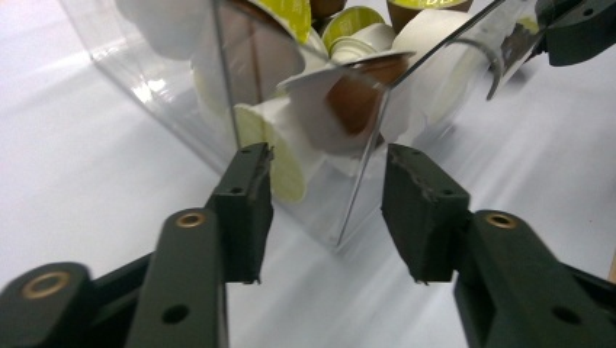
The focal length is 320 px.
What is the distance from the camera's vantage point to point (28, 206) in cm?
16.8

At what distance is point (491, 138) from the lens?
218 millimetres

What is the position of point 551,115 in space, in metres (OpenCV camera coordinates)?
(0.184, -0.045, 0.237)

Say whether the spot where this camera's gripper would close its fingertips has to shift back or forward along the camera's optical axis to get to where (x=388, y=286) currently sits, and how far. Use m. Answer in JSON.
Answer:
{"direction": "forward", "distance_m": 0.041}

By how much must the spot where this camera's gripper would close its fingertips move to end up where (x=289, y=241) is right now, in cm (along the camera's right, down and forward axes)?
(-1.9, 3.3, 5.2)

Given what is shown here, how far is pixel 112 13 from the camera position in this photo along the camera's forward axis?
0.18 metres

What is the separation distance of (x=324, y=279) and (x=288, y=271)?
1.8cm

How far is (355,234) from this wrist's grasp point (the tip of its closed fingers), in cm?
6.5

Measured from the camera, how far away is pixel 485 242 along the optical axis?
0.198 ft

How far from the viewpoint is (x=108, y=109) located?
0.22 m

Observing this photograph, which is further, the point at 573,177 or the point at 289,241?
the point at 573,177

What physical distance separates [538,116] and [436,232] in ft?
0.73

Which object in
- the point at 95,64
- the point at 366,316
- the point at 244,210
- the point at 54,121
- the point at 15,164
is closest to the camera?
the point at 244,210

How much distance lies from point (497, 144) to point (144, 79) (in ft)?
0.79

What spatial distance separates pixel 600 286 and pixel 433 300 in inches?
3.88

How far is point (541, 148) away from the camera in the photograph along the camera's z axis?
0.702ft

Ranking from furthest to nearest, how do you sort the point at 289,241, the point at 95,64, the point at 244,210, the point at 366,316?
1. the point at 95,64
2. the point at 289,241
3. the point at 366,316
4. the point at 244,210

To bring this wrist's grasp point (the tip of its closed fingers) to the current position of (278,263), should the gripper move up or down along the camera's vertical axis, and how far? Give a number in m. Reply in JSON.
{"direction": "down", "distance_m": 0.042}

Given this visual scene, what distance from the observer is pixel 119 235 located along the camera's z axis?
0.16m

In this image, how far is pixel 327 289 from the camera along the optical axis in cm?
15.0

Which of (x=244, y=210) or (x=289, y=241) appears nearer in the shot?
(x=244, y=210)

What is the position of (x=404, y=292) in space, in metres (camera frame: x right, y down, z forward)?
(0.046, 0.057, 0.151)

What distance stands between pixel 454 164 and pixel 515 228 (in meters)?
0.15

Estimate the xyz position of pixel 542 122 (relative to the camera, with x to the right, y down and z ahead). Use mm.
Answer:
(173, -38, 231)

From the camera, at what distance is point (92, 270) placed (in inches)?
5.87

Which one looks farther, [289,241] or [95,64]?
[95,64]

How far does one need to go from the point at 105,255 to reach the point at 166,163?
0.06m
